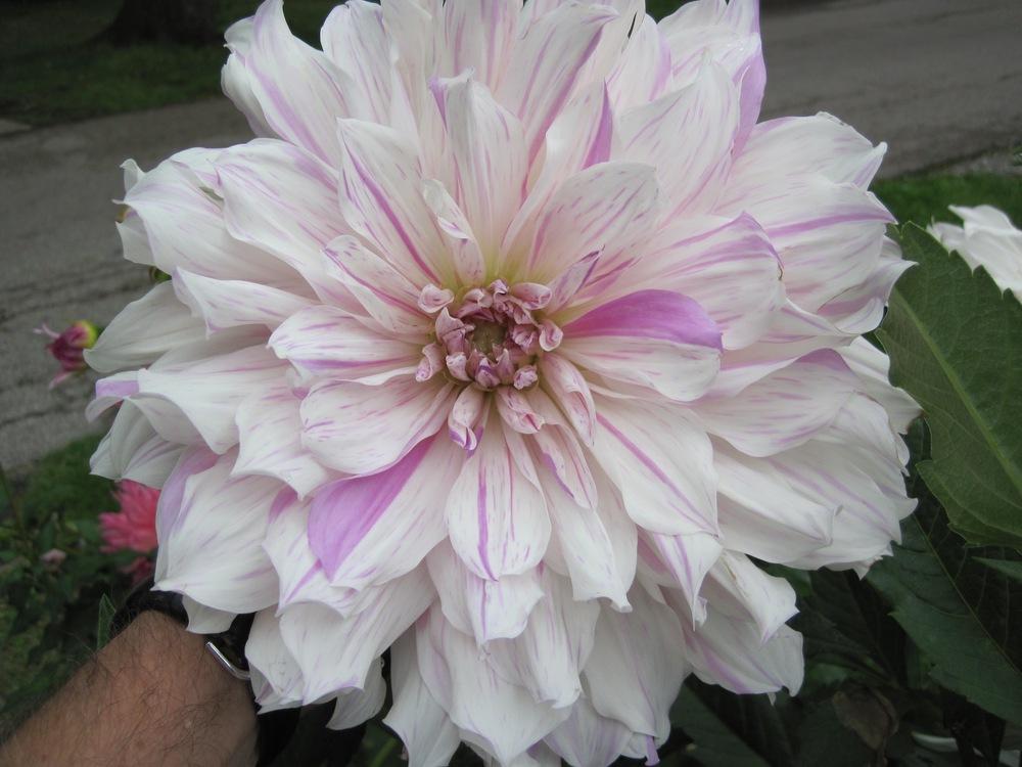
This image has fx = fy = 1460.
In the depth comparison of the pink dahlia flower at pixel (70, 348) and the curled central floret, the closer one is the curled central floret.
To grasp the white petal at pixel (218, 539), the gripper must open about 39 mm.
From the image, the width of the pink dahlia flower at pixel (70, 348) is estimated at 27 mm.
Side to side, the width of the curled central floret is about 42 mm.
